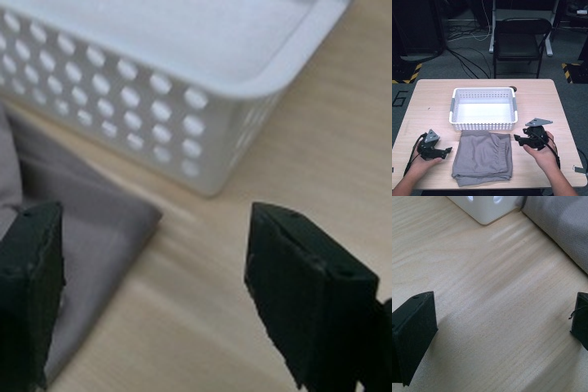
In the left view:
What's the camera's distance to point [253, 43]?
28.1 centimetres.
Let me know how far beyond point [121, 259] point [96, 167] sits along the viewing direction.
3.6 centimetres.
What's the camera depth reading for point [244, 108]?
15.7 centimetres.
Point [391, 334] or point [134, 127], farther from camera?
Point [134, 127].
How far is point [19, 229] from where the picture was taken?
8.3 centimetres.
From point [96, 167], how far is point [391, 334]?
18.0 centimetres.
